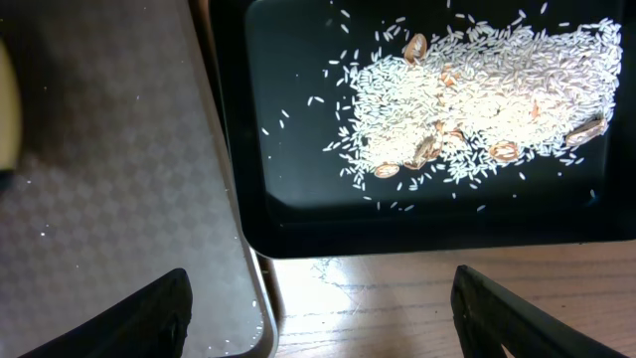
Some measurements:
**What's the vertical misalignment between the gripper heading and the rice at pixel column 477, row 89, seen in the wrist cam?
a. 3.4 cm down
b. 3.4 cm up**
b

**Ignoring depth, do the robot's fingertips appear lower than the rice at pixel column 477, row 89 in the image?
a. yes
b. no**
a

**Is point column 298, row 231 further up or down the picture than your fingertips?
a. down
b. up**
b

